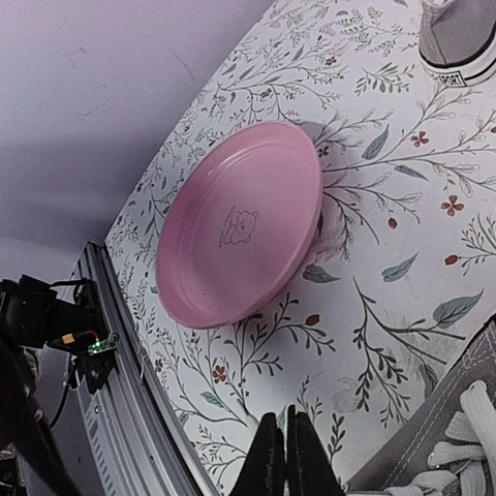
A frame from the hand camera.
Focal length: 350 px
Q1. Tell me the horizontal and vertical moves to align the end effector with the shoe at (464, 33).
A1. Jog 0.124 m to the right and 0.138 m up.

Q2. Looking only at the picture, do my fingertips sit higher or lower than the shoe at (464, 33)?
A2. In the picture, the fingertips appear lower than the shoe at (464, 33).

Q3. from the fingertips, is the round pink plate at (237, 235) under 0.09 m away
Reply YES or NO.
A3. NO.

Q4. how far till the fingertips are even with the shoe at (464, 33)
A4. Approximately 0.167 m.

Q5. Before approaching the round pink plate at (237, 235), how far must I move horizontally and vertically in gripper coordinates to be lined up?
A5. The sideways and vertical offset from the gripper's axis to the round pink plate at (237, 235) is 0.040 m to the left and 0.038 m down.

